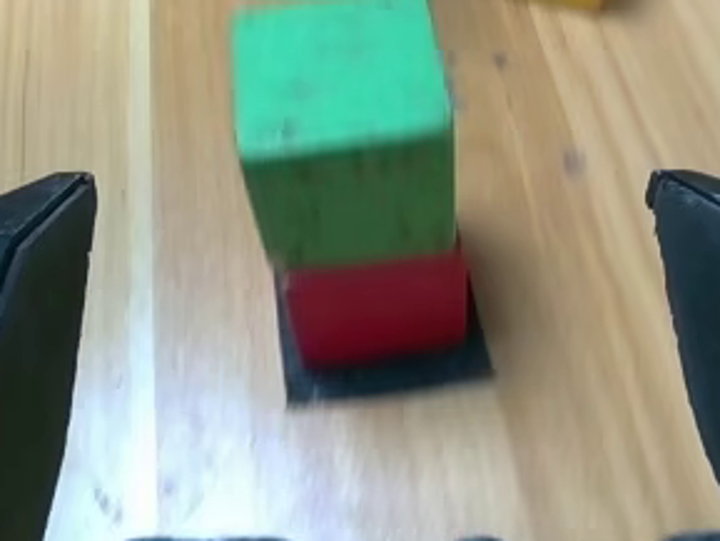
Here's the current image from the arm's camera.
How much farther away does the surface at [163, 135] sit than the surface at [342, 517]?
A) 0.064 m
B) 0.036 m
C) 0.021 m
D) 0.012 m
A
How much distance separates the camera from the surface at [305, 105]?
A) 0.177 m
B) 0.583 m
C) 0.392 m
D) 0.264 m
A
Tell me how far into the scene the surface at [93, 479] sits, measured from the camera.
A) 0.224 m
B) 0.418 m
A
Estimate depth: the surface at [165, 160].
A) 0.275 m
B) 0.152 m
A
